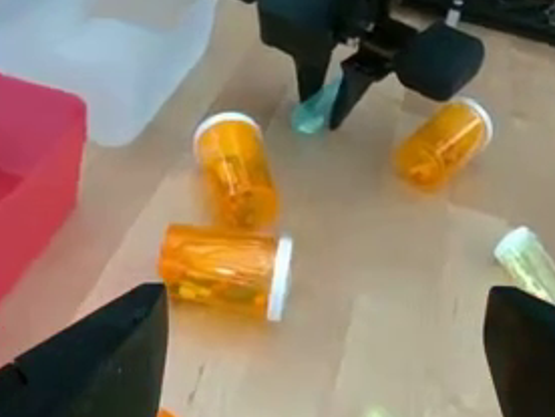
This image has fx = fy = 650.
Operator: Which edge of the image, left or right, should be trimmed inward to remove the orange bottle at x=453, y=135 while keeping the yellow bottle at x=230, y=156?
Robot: right
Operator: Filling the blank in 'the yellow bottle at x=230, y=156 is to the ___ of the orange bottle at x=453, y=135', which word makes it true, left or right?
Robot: left
